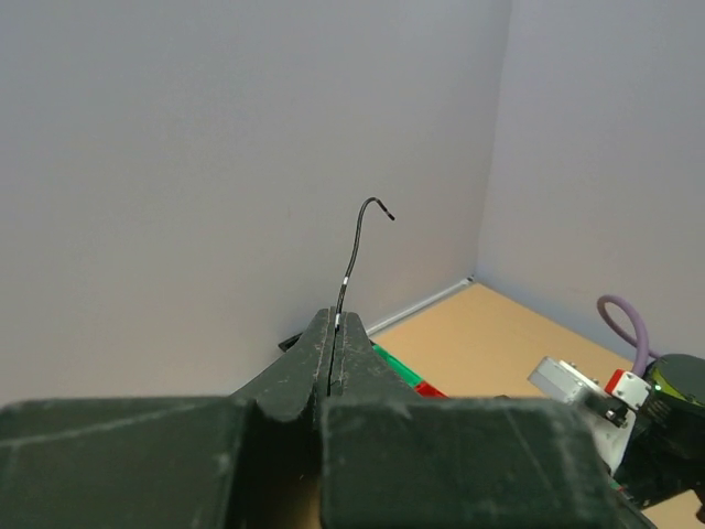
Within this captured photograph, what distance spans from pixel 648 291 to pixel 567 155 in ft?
0.998

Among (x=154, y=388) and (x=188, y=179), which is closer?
(x=188, y=179)

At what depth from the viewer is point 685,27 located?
654 millimetres

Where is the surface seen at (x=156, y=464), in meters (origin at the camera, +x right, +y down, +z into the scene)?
(-0.014, 0.014, 0.031)

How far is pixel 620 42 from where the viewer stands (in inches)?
28.54

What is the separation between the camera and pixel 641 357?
328mm

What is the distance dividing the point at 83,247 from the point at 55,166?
0.341 ft

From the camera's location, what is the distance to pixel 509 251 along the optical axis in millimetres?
1043

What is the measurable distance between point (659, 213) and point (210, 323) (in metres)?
0.804

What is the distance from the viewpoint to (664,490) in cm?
32.9

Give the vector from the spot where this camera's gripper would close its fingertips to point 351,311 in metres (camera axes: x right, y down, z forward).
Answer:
(-0.002, 0.070, 0.767)

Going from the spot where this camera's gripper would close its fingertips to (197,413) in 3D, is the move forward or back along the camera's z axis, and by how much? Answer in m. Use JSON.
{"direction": "back", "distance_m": 0.117}

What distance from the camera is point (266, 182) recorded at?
66.5 cm

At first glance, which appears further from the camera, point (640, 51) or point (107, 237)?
point (640, 51)

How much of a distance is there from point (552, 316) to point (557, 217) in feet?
0.784

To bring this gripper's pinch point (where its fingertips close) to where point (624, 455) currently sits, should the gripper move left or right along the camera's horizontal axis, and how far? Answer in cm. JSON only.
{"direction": "right", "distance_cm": 21.3}

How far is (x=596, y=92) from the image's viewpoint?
0.780 m

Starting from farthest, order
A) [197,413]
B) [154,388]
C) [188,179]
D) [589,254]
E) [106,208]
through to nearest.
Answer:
[589,254], [154,388], [188,179], [106,208], [197,413]

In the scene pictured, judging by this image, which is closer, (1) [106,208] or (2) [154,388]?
(1) [106,208]

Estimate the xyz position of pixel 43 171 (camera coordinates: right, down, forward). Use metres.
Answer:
(-0.352, -0.112, 0.481)

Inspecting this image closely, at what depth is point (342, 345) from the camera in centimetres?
10.6

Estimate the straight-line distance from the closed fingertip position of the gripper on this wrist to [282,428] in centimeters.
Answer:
10.7

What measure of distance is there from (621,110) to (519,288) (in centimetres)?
44.8

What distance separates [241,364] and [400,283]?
391mm

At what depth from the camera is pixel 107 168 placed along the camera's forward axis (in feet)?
1.707

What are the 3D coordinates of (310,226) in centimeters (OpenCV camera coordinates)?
(-7.9, -7.7, 75.3)

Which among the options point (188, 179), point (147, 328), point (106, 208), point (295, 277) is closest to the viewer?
point (106, 208)
